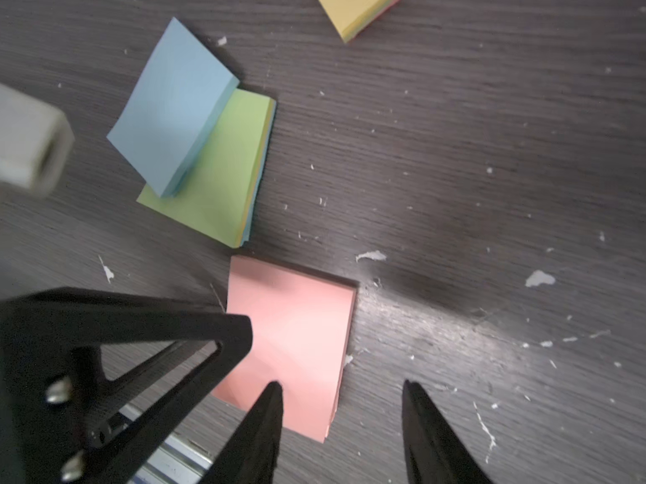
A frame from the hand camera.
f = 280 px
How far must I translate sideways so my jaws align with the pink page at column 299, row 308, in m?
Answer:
Looks like 0.027 metres to the left.
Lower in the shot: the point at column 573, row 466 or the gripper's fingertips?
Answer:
The point at column 573, row 466 is lower in the shot.
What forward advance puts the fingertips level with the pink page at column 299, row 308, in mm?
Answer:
Approximately 59 millimetres.
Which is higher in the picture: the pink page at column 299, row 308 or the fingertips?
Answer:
The pink page at column 299, row 308 is higher in the picture.
